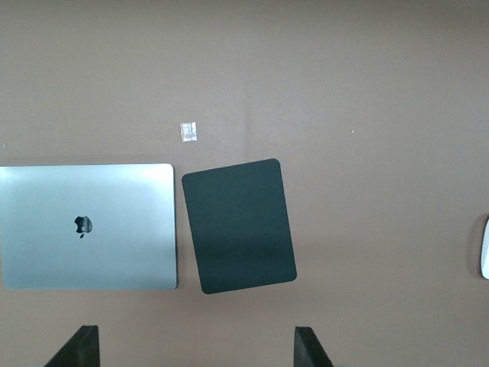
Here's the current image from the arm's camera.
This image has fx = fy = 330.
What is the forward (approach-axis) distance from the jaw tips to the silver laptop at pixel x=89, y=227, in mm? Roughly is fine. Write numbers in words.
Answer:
three hundred eighty-eight millimetres
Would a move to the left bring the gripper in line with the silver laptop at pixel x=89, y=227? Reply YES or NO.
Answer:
YES
